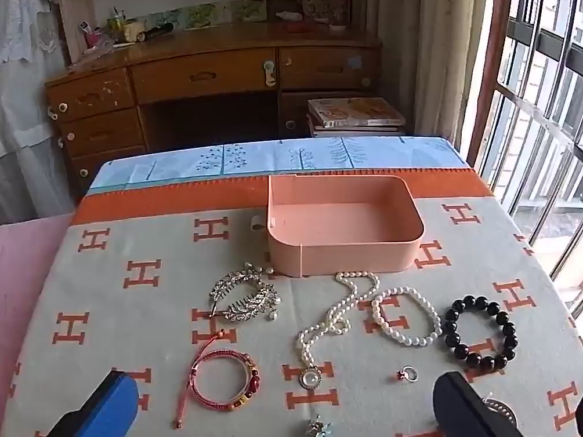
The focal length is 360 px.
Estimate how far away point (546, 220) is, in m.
0.717
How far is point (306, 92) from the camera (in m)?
1.116
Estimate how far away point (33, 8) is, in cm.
82.4
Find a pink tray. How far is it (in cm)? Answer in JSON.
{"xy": [326, 224], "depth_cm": 45.6}
